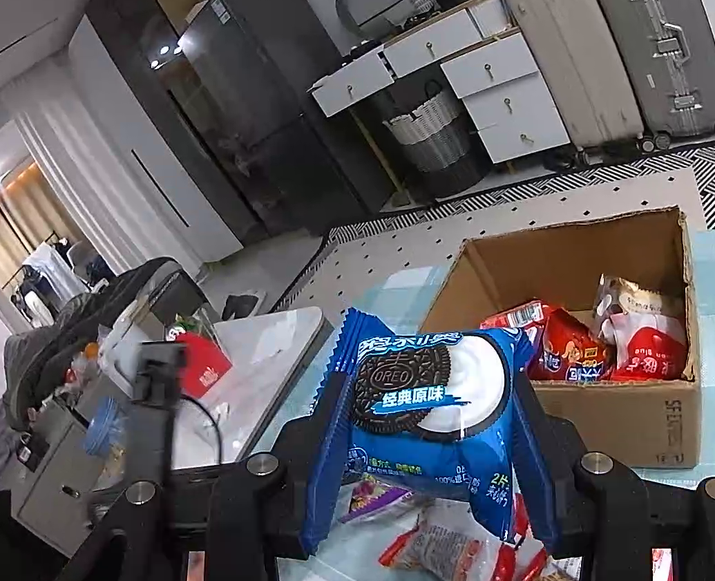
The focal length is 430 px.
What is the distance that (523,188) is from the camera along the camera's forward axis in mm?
1553

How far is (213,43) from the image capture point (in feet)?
5.982

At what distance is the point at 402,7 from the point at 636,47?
111.6cm

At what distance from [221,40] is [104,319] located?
141.3 cm

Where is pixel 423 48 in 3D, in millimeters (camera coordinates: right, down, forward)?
(225, -930, 1431)

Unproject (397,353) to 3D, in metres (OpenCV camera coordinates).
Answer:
(0.010, 0.017, 0.111)

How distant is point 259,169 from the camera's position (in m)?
2.376

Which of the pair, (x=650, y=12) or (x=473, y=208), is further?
(x=473, y=208)

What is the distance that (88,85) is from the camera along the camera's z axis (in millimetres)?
2601

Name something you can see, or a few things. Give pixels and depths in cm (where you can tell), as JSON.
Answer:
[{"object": "blue Oreo packet", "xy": [432, 389], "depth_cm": 9.7}, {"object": "purple packet", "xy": [373, 492]}, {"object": "box", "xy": [622, 423], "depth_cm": 19.9}, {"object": "red snack packet", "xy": [456, 555], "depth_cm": 22.2}]

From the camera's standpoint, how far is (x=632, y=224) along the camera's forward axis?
26.4 cm

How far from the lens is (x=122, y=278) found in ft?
6.413

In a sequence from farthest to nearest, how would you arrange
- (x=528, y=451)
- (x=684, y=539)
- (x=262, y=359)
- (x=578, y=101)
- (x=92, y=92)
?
(x=92, y=92) > (x=578, y=101) > (x=262, y=359) > (x=528, y=451) > (x=684, y=539)

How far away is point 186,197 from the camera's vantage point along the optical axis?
2.957 metres

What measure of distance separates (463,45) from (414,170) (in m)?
0.680

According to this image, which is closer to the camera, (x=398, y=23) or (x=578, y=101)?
(x=578, y=101)

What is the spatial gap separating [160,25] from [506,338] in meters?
2.679

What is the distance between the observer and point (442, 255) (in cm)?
153.2
